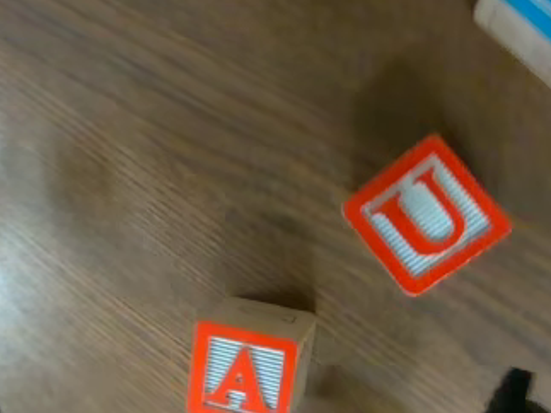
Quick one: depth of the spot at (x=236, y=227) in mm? Roughly 184 mm
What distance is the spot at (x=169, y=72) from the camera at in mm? Roughly 184 mm
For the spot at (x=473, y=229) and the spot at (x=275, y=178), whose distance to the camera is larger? The spot at (x=275, y=178)
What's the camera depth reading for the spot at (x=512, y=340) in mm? Roughly 168 mm
